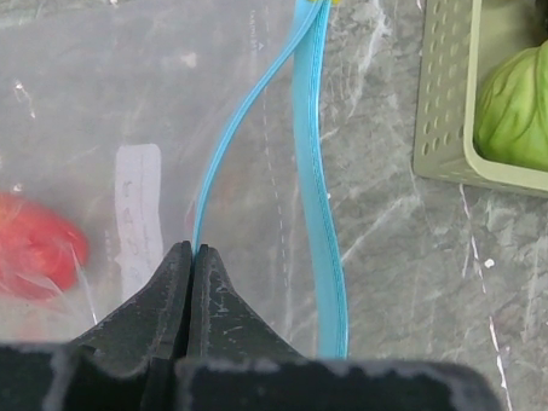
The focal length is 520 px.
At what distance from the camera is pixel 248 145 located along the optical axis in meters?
0.36

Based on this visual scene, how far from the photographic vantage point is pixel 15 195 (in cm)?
32.5

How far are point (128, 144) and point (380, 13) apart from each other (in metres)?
0.21

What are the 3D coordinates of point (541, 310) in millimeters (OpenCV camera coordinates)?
(191, 75, 397)

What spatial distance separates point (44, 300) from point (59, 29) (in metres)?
0.18

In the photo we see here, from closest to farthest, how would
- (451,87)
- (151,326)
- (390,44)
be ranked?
(151,326), (451,87), (390,44)

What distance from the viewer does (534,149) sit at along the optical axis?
332 mm

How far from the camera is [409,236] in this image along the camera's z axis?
381mm

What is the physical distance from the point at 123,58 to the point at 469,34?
0.22 metres

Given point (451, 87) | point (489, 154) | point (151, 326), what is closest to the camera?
point (151, 326)

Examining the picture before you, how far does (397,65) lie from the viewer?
394mm

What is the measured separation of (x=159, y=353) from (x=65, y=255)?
27.8 cm

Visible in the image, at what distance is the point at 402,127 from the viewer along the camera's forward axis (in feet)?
1.28

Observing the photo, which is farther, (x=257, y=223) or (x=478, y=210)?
(x=478, y=210)

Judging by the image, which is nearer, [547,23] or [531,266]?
[547,23]

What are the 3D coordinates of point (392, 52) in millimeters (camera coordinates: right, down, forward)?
(86, -113, 394)

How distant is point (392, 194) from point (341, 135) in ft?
0.18

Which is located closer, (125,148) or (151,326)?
(151,326)

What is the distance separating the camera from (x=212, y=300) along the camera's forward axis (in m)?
0.10

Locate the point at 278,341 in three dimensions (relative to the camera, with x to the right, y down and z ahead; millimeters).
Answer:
(1, 21, 83)

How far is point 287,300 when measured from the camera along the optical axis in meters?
0.36

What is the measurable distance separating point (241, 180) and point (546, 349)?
25.0 centimetres

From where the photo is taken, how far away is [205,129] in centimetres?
35.7
